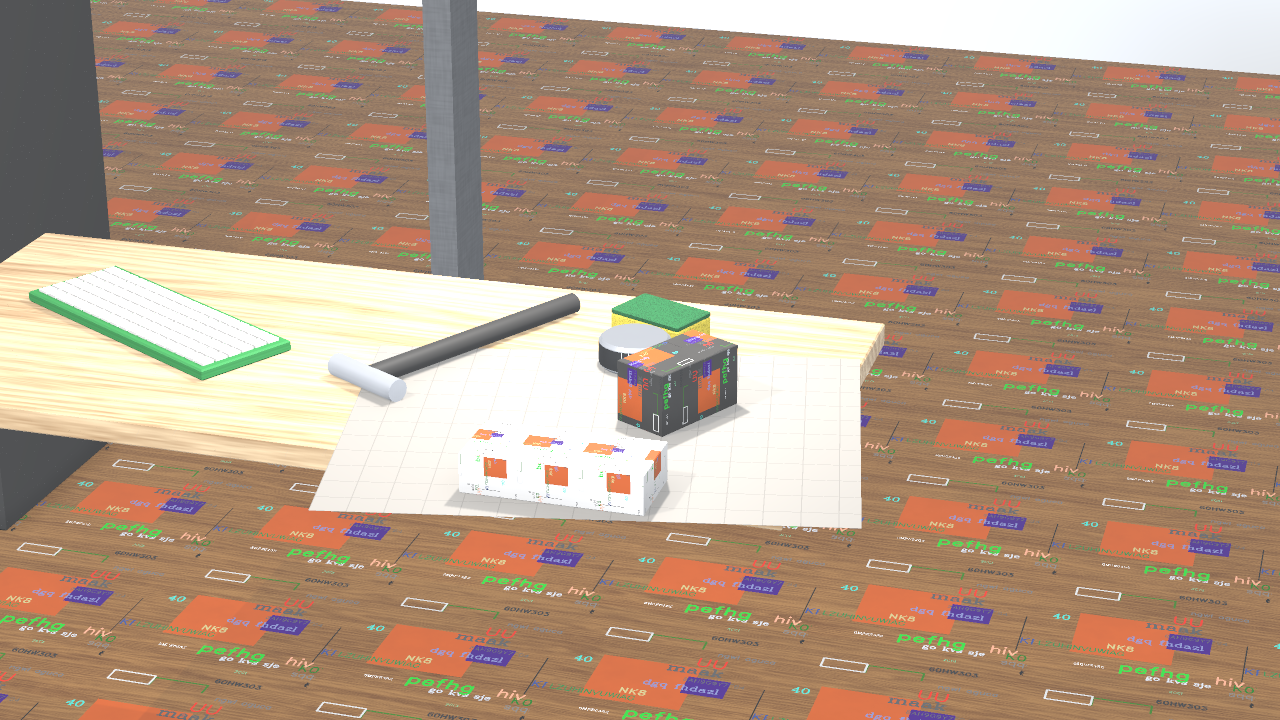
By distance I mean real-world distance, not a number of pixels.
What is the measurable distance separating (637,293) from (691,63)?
175.9cm

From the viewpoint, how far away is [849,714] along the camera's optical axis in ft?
13.05

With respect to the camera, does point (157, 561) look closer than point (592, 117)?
Yes

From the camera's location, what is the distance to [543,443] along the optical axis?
273.5 centimetres

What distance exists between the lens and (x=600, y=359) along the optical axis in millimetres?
3035

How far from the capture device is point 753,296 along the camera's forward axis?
5590mm

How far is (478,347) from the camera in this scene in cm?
308.6

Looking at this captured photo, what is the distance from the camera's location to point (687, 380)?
286.6 cm

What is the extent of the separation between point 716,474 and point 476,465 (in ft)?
0.85

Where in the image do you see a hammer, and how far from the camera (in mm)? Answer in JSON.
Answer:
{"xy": [445, 348], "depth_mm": 3044}

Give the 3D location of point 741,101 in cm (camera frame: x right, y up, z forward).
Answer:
(26.9, 68.6, 689.3)

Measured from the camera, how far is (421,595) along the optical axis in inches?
170.65

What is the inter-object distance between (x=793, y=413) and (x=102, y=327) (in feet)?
2.79

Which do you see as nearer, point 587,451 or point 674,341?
point 587,451

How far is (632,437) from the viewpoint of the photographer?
9.020 ft

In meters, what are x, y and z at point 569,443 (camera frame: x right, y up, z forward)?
(-0.074, -0.088, 2.735)

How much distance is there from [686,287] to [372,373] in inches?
106.86

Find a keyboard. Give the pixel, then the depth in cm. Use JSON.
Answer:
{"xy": [160, 322], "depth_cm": 312.7}

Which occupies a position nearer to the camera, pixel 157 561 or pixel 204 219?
pixel 157 561
